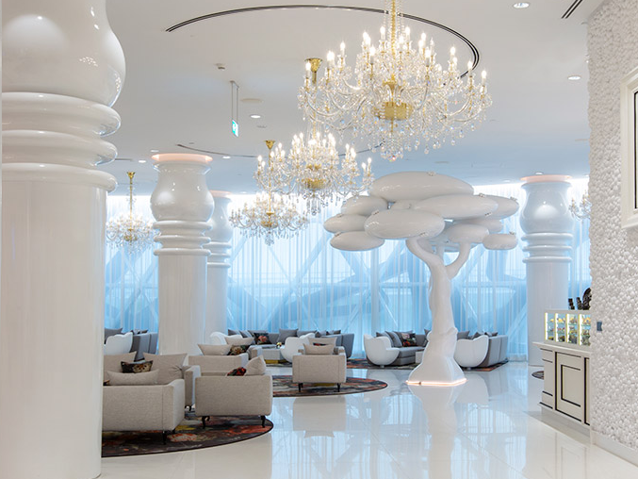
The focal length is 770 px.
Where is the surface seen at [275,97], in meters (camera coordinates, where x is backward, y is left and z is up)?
(-10.39, 0.58, 1.91)

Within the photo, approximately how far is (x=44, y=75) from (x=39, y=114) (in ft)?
0.92

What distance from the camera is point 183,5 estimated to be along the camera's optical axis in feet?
23.4

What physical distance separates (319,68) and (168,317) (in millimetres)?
6775

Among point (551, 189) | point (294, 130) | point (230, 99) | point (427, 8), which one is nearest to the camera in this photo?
point (427, 8)

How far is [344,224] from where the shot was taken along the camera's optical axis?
1210 centimetres

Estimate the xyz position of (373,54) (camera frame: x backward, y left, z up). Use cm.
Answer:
(-594, -42, 143)

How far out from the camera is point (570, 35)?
25.5 ft

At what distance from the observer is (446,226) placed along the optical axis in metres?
12.5

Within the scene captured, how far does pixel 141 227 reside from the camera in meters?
18.0

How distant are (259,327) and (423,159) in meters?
7.25

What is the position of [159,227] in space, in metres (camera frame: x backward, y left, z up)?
(-14.39, 2.94, 0.22)

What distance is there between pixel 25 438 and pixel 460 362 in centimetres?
1028

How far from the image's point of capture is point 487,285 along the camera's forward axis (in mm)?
18416

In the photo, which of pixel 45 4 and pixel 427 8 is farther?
pixel 427 8

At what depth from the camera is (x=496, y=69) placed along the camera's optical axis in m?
8.93

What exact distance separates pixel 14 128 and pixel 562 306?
1327 centimetres

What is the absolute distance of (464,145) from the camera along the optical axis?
13.2 metres

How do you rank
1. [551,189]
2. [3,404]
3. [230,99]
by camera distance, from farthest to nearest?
[551,189] → [230,99] → [3,404]

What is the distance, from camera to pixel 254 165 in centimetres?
1540

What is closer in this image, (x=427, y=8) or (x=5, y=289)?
(x=5, y=289)

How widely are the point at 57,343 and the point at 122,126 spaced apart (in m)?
7.05
